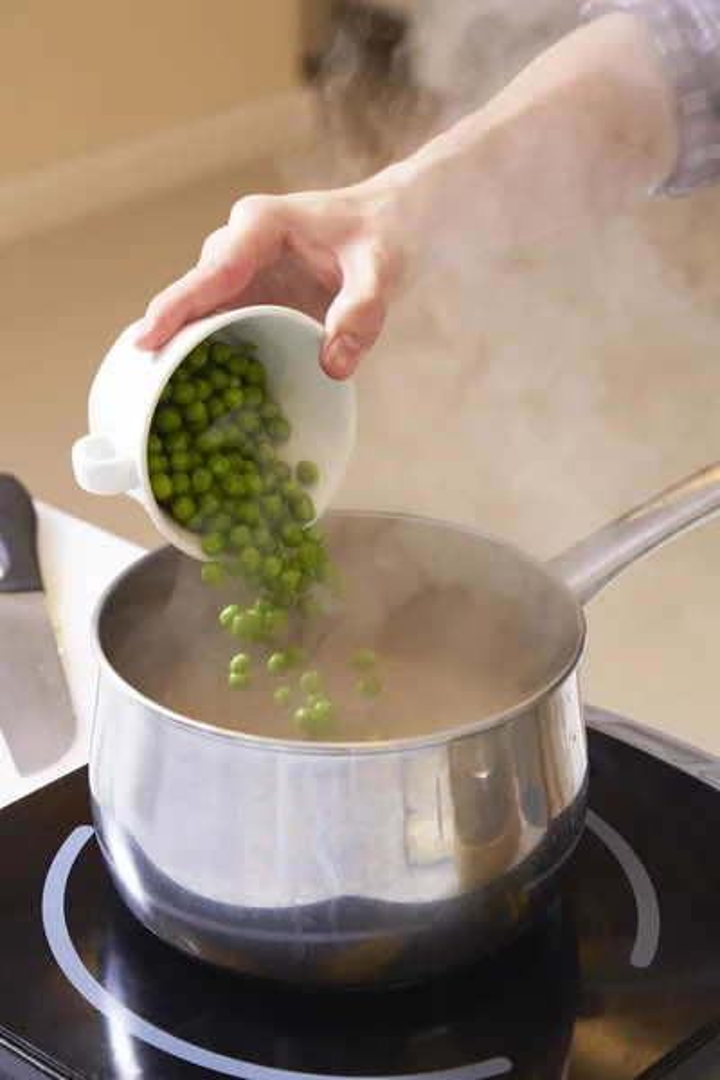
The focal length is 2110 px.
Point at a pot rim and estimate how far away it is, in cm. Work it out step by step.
Location: (346, 747)
Endpoints: (101, 672), (584, 650)
Size in pixels = √((584 − 101)² + (672 − 650)²) = 484 px
Actual size ≈ 16.3 cm
Depth = focal length × actual size / size in pixels = 2110 × 16.3 / 484 = 71.1 cm
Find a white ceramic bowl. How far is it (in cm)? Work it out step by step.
Location: (152, 371)
Endpoints: (76, 443), (350, 382)
Size in pixels = √((350 − 76)² + (443 − 382)²) = 281 px
Actual size ≈ 11.2 cm
Depth = focal length × actual size / size in pixels = 2110 × 11.2 / 281 = 84.1 cm
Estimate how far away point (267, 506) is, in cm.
84.4
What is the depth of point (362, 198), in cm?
98.0
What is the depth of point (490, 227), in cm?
103.1
